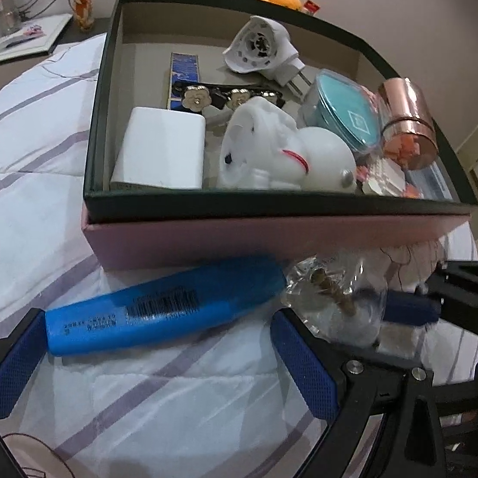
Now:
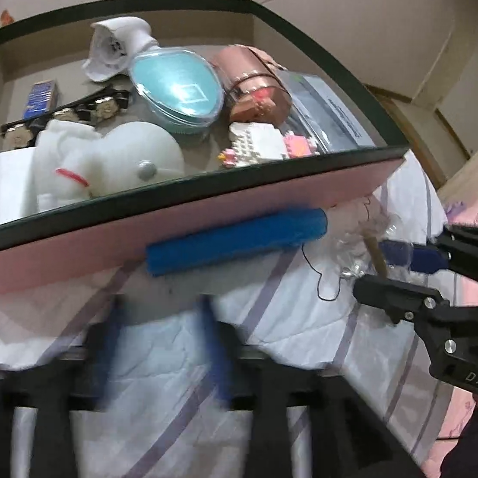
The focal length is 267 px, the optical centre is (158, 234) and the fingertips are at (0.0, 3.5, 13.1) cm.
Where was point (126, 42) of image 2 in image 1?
[278, 45]
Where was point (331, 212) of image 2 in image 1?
[415, 248]
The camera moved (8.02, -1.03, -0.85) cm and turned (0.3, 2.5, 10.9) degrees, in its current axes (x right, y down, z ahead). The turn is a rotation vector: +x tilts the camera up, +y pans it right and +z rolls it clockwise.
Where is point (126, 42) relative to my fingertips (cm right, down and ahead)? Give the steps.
Match in image 1: (278, 45)
Lens distortion: too large to triangulate
Depth by eye: about 15.9 cm
Right of the camera: about -2.4 cm
Down from the camera: about -14.2 cm
From the fingertips = (right, down, depth) - fingertips = (-2.4, -14.2, 15.9) - (0.0, 3.5, 13.1) = (-2.4, -17.7, 2.8) cm
Between the fingers? no
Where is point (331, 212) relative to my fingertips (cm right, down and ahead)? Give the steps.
Match in image 1: (415, 248)
Lens distortion: too large to triangulate
Depth by eye: about 14.8 cm
Right of the camera: about 11.4 cm
Down from the camera: about -1.4 cm
From the fingertips = (right, down, depth) - fingertips = (11.4, -1.4, 14.8) - (0.0, 3.5, 13.1) = (11.4, -4.9, 1.7) cm
Between the fingers? no
